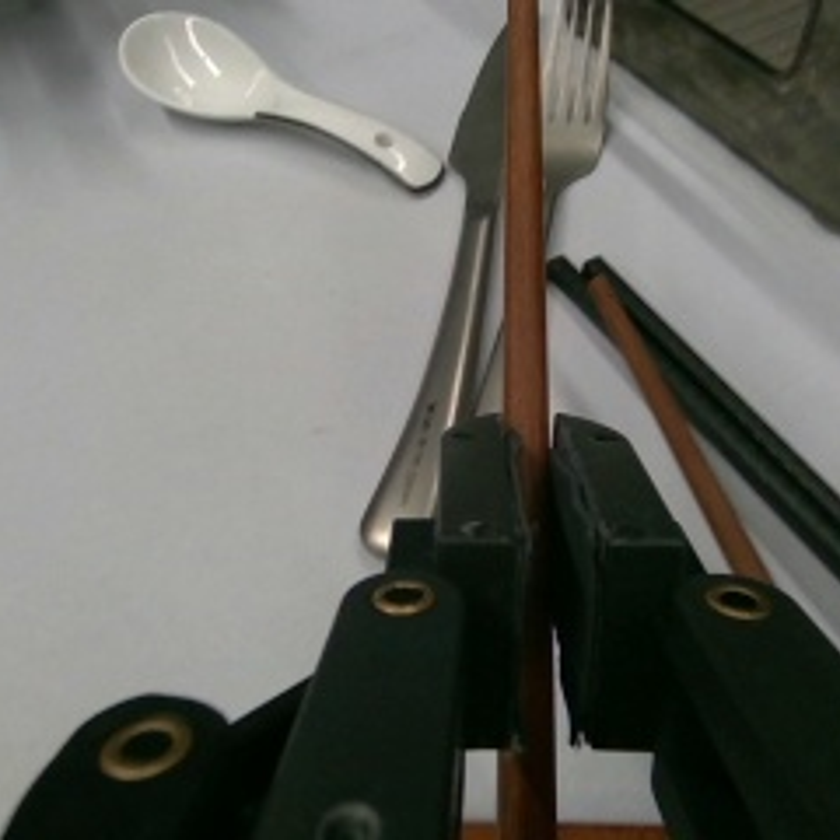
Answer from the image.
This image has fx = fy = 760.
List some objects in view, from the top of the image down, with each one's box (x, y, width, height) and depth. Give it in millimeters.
1. silver fork: [476, 0, 136, 413], 275 mm
2. white ceramic spoon: [119, 10, 325, 179], 276 mm
3. silver table knife: [360, 35, 144, 521], 188 mm

